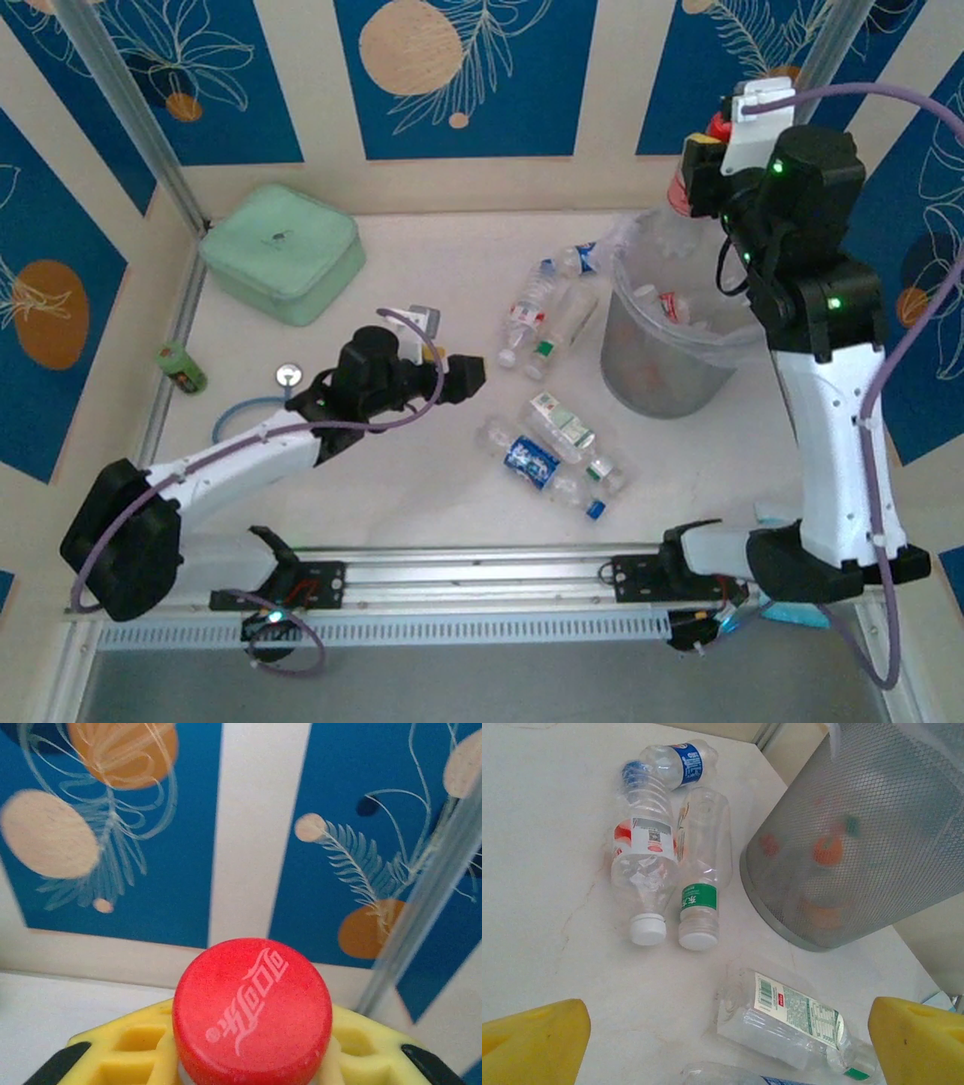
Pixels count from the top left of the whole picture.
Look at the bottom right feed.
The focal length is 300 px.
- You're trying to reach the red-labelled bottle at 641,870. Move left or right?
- The answer is left.
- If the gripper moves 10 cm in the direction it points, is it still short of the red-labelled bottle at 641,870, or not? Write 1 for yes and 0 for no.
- 1
